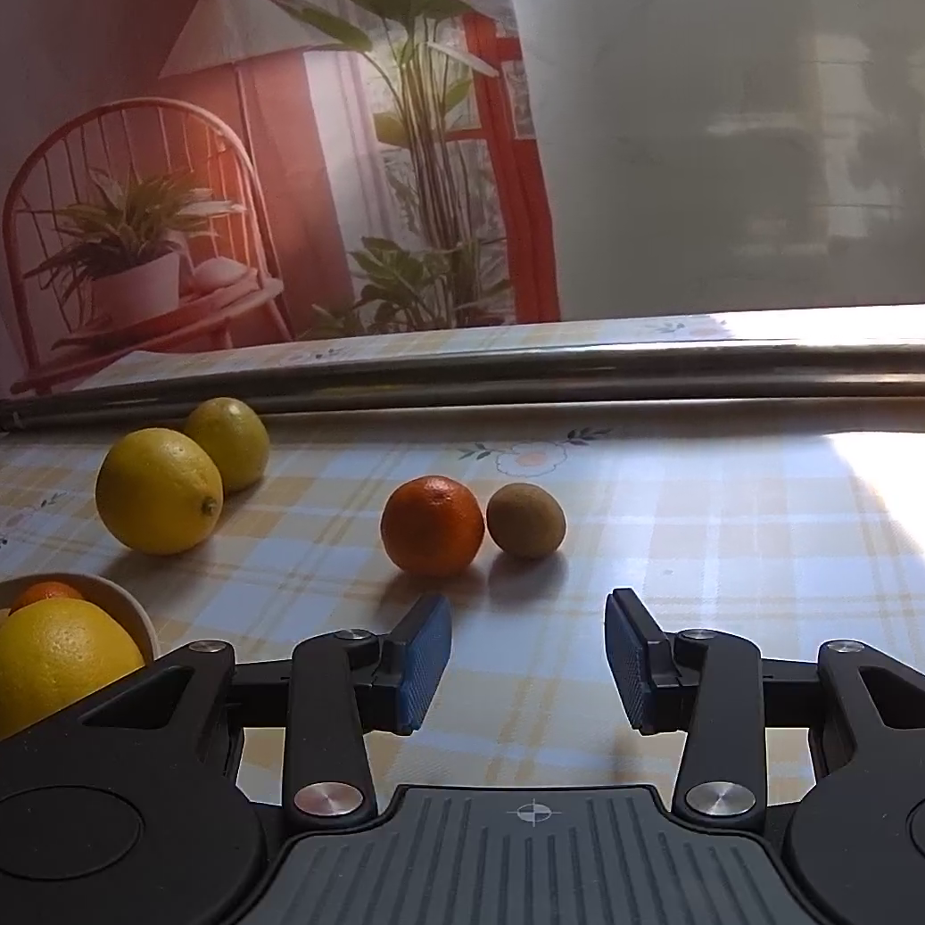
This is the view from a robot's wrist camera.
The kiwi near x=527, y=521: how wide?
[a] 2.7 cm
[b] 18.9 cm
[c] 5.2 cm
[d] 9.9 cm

[a] 2.7 cm

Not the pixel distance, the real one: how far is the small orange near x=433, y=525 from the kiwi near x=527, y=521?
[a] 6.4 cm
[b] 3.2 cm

[b] 3.2 cm

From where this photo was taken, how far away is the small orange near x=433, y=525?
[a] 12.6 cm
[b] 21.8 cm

[b] 21.8 cm

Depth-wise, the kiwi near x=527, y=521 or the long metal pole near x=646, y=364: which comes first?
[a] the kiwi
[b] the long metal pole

[a] the kiwi

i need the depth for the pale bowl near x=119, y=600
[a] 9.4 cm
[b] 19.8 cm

[b] 19.8 cm

